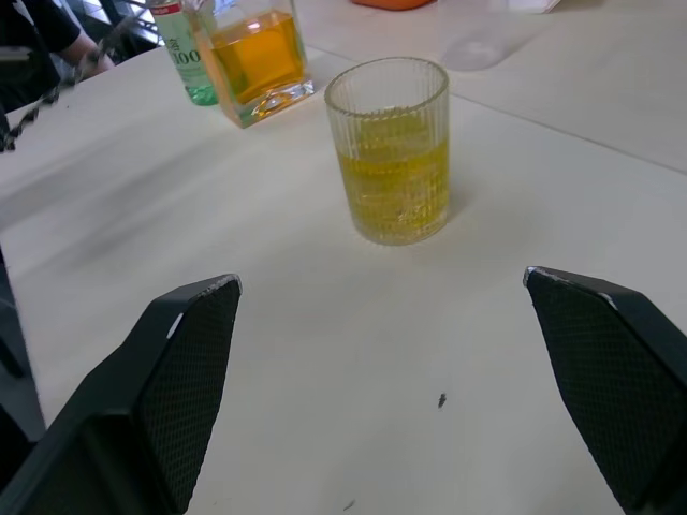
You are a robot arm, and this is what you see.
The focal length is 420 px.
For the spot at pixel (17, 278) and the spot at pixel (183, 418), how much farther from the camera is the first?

25.3 cm

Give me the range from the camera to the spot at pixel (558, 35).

44.5 cm

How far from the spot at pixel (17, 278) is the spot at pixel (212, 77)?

24.6 cm

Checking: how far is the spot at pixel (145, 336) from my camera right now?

6.6 cm

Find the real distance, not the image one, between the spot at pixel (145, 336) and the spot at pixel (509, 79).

42.3 cm

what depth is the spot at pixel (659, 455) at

6.2 cm

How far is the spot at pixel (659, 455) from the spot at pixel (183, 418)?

7.3 cm

